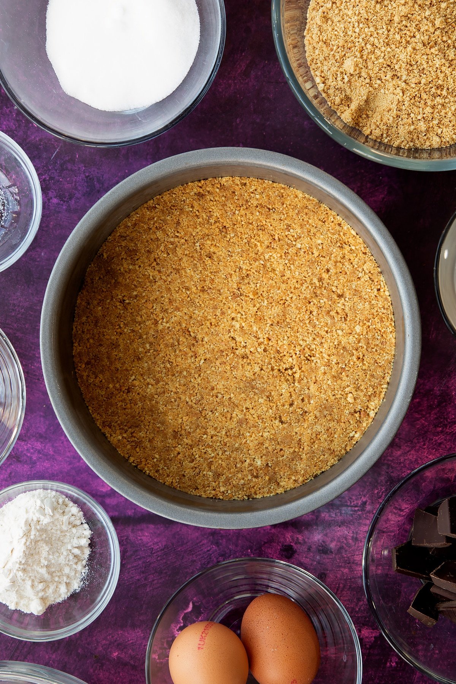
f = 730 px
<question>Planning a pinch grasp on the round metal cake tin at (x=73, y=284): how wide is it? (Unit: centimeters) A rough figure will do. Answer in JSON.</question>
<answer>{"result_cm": 22}</answer>
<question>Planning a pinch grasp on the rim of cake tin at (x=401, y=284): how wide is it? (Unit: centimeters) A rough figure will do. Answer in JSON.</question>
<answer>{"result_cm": 21}</answer>
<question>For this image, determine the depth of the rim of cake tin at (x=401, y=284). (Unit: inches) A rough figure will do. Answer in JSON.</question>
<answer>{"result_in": 16}</answer>
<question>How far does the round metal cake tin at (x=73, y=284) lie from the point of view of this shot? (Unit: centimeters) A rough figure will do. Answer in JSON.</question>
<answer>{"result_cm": 44}</answer>
